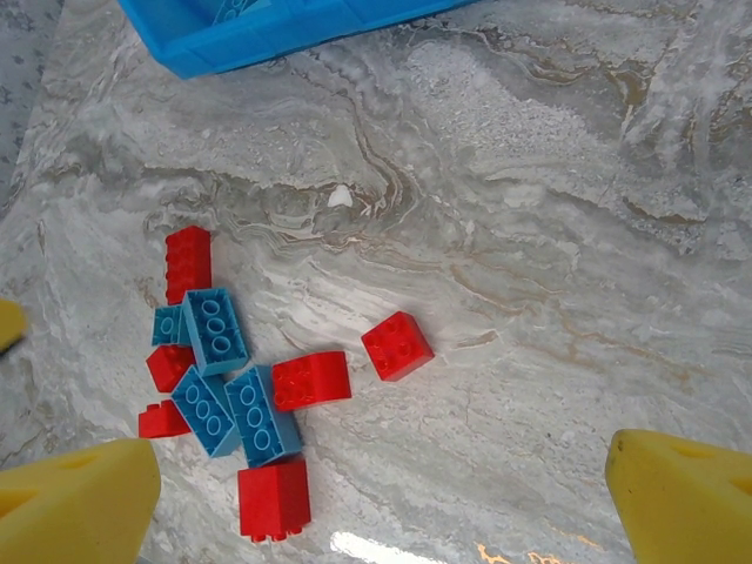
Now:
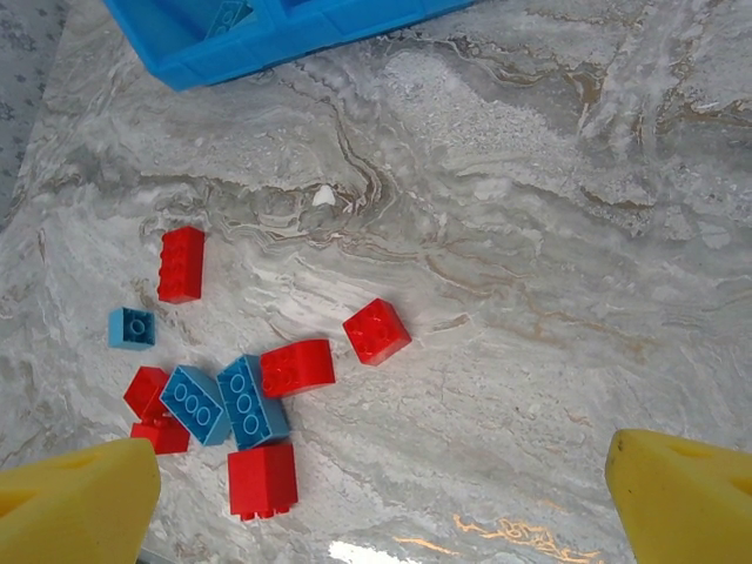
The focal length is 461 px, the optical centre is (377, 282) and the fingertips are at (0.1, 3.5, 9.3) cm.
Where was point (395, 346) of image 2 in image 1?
[417, 362]
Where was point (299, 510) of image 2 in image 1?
[312, 530]
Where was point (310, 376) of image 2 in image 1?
[326, 391]
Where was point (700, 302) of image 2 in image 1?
out of view
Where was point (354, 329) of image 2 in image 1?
[373, 344]
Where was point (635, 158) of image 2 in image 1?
[684, 167]
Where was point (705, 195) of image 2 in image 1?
out of view
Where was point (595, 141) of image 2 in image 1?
[639, 147]
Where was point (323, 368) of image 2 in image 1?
[339, 382]
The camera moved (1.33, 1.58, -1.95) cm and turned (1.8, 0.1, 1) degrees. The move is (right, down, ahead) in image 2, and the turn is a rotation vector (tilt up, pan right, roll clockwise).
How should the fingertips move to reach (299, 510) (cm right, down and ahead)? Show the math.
In image 1: (312, 530)
Lens distortion: small
Corrected for the turn = (312, 530) rotated by (-1.8, -0.1, -1) degrees = (315, 550)
Shift in y = 550 - 510 = 40 px
Pixels from centre = 550 - 282 = 268 px
Depth = (focal length * move down - pixels from centre * move ahead) / shift = (461 * 1.58 - 268 * (-1.95)) / 40 = (728.38 - (-522.6)) / 40 = 1250.98 / 40 = 31.3 cm
Right of the camera: about -5.4 cm
Down from the camera: about 15.7 cm
From the fingertips = (right, down, depth) - fingertips = (-5.4, 15.7, 31.3) - (0.1, 3.5, 9.3) = (-5.5, 12.2, 22.0) cm
Is that point where the fingertips would close? no
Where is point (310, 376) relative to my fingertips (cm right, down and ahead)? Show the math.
In image 1: (326, 391)
Lens distortion: small
Corrected for the turn = (326, 391) rotated by (-1.8, -0.1, -1) degrees = (327, 407)
Shift in y = 407 - 376 = 31 px
Pixels from centre = 407 - 282 = 125 px
Depth = (focal length * move down - pixels from centre * move ahead) / shift = (461 * 1.58 - 125 * (-1.95)) / 31 = (728.38 - (-243.75)) / 31 = 972.13 / 31 = 31.4 cm
Right of the camera = (x - centre x) * depth / focal length = (310 - 377) * 31.4 / 461 = -4.6 cm
Down from the camera = (y - centre y) * depth / focal length = (376 - 282) * 31.4 / 461 = 6.4 cm
From the fingertips = (right, down, depth) - fingertips = (-4.6, 6.4, 31.4) - (0.1, 3.5, 9.3) = (-4.7, 2.9, 22.1) cm
Is that point where the fingertips would close? no
